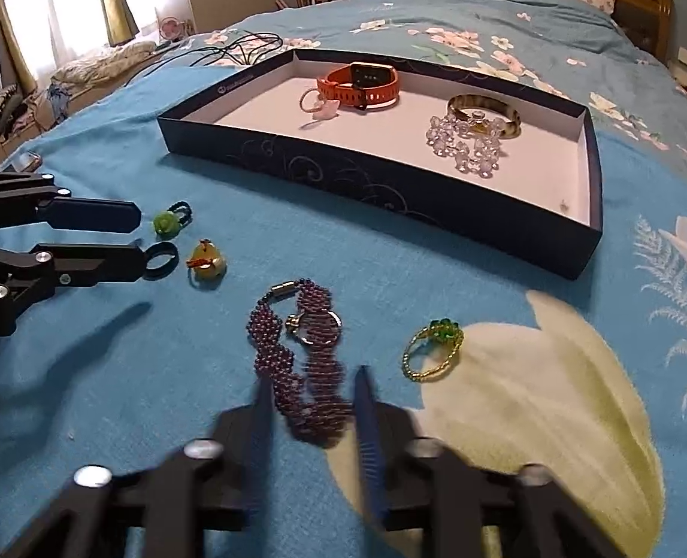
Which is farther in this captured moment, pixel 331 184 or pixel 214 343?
pixel 331 184

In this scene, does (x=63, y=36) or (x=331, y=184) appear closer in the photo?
(x=331, y=184)

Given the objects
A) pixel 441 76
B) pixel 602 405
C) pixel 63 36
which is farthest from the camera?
pixel 63 36

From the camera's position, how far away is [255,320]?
0.148 m

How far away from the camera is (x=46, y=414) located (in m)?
0.116

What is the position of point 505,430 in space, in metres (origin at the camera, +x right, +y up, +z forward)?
(0.058, -0.052, 0.113)

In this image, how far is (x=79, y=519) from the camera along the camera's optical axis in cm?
4.4

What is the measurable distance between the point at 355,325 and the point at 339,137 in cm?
15.7

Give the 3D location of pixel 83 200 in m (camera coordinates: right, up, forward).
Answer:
(-0.138, 0.044, 0.159)

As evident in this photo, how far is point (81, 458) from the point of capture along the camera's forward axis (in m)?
0.105

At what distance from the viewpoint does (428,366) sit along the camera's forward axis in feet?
0.434

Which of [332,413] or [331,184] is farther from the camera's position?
[331,184]

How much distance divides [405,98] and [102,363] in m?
0.300

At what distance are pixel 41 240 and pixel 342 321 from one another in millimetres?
223

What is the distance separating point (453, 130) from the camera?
25.0 centimetres

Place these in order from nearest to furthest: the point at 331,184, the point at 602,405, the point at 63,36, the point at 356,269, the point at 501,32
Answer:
the point at 602,405, the point at 356,269, the point at 331,184, the point at 501,32, the point at 63,36

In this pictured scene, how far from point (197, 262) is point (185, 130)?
0.127 meters

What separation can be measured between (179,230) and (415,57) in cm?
50.4

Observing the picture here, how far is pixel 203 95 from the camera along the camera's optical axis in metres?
0.266

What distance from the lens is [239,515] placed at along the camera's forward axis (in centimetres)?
6.0

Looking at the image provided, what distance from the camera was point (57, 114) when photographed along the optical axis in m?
1.398

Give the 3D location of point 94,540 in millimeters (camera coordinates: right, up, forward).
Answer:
(-43, -46, 41)

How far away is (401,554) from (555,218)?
0.141 m
